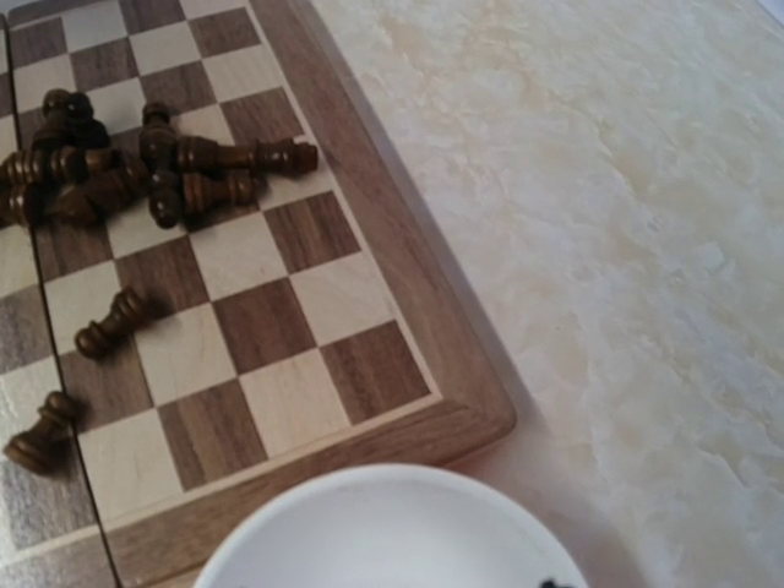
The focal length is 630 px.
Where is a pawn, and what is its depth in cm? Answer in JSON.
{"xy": [31, 447], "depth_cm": 17.9}
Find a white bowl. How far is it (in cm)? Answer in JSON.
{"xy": [374, 526], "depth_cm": 17.8}
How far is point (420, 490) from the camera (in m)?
0.174
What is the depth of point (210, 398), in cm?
20.5
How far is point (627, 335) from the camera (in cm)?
26.0
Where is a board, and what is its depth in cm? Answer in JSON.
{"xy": [311, 348], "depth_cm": 21.7}
